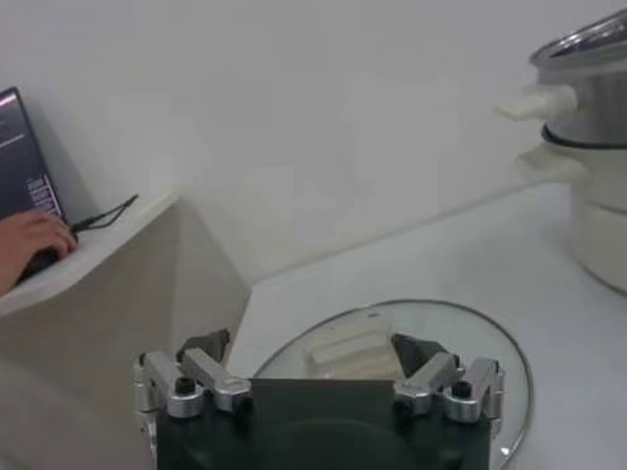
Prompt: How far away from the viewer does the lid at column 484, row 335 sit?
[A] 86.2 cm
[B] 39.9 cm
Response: [B] 39.9 cm

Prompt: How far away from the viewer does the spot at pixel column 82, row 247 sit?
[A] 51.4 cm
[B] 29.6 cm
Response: [A] 51.4 cm

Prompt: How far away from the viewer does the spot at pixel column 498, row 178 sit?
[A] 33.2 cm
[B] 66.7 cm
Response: [B] 66.7 cm

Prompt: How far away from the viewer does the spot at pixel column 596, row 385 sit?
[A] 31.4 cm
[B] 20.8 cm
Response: [A] 31.4 cm

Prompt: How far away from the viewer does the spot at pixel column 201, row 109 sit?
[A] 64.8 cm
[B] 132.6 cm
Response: [A] 64.8 cm

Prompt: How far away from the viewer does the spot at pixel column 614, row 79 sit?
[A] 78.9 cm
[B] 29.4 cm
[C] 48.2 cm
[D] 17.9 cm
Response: [B] 29.4 cm

